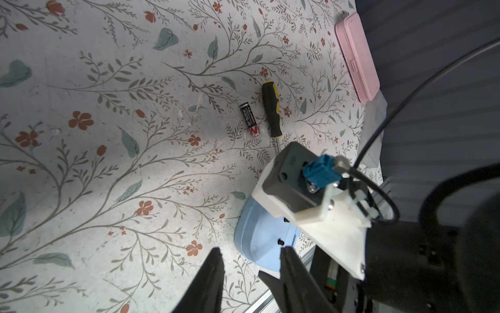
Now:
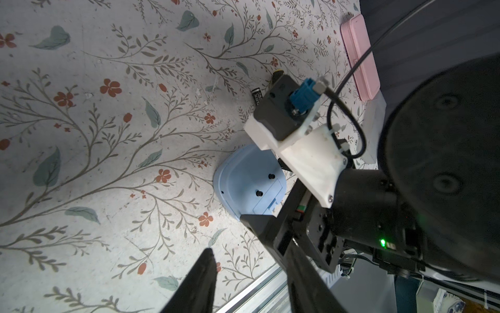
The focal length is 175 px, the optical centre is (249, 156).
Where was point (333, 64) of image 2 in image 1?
[328, 67]
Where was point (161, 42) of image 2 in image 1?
[137, 65]
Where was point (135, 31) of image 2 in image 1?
[107, 57]
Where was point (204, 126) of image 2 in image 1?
[188, 149]
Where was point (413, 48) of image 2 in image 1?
[413, 44]
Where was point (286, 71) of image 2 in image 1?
[278, 80]
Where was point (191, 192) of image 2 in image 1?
[176, 221]
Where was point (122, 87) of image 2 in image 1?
[94, 118]
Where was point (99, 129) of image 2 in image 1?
[69, 166]
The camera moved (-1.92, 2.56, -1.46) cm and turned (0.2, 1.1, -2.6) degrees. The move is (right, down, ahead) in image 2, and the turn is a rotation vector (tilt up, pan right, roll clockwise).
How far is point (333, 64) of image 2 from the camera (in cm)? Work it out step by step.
Same point in image 1: (328, 67)
Lens distortion: small, but non-square pixels can throw off triangulation
Estimated depth ~ 41.7 cm
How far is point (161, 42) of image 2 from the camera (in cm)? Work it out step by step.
Same point in image 1: (137, 65)
Lens distortion: small, but non-square pixels can throw off triangulation
Estimated depth ~ 19.8 cm
